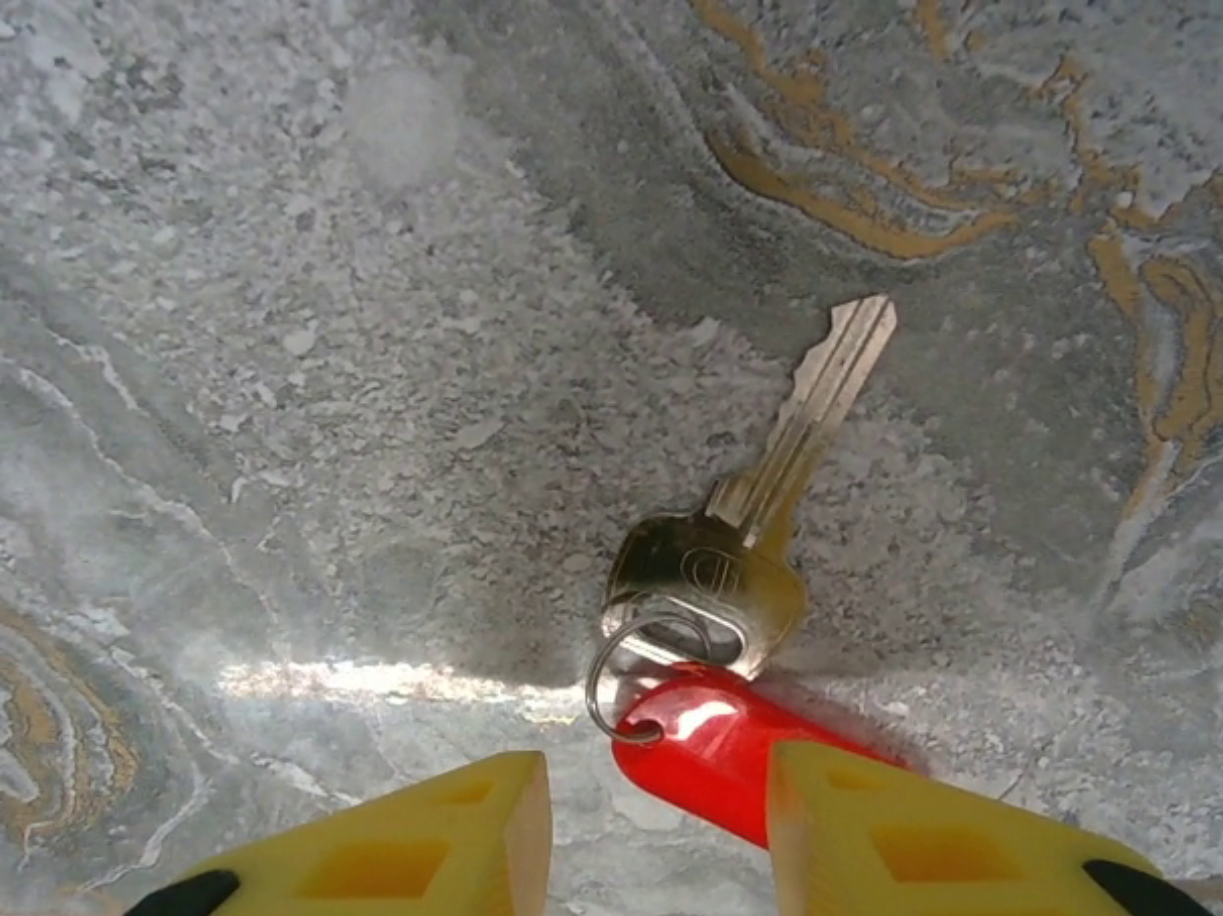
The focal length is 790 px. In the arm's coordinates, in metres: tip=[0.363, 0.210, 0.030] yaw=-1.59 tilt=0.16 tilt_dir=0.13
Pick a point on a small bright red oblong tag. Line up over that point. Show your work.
Small bright red oblong tag: pixel (723, 743)
Spot straight below the gripper: (658, 723)
Offset right in the picture: about 0.008 m
Offset up in the picture: about -0.003 m
Picture right, in the arm's axes = (cos(yaw), sin(yaw)) = (cos(-1.59), sin(-1.59)) = (-0.019, -1.000)
Picture up, in the arm's axes = (-sin(yaw), cos(yaw)) = (1.000, -0.019)
Move = offset right * picture right + offset up * picture up = 0.008 * (-0.019, -1.000) + (-0.003) * (1.000, -0.019) = (-0.003, -0.008) m
Goal = tip + move = (0.363, 0.210) + (-0.003, -0.008) = (0.360, 0.202) m
Length of the move = sqrt((-0.003)^2 + (-0.008)^2) = 0.009 m
Lined up already (within 0.02 m)? 0.009 < 0.02, so yes
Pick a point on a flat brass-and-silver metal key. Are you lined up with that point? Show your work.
Flat brass-and-silver metal key: pixel (757, 529)
Spot straight below the gripper: (658, 723)
Offset right in the picture: about 0.012 m
Offset up in the picture: about 0.027 m
Picture right, in the arm's axes = (cos(yaw), sin(yaw)) = (cos(-1.59), sin(-1.59)) = (-0.019, -1.000)
Picture up, in the arm's axes = (-sin(yaw), cos(yaw)) = (1.000, -0.019)
Move = offset right * picture right + offset up * picture up = 0.012 * (-0.019, -1.000) + 0.027 * (1.000, -0.019) = (0.027, -0.013) m
Goal = tip + move = (0.363, 0.210) + (0.027, -0.013) = (0.390, 0.197) m
Length of the move = sqrt(0.027^2 + (-0.013)^2) = 0.030 m
Lined up (within 0.02 m)? 0.030 >= 0.02, so no
